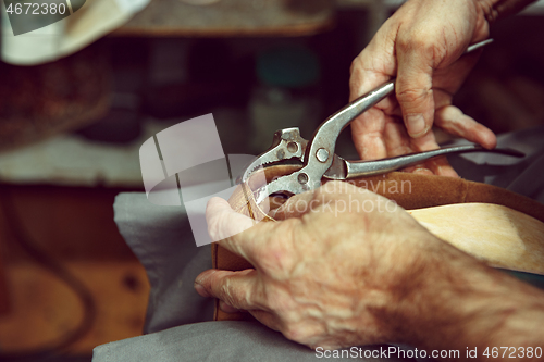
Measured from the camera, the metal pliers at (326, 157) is 12.7 inches away.
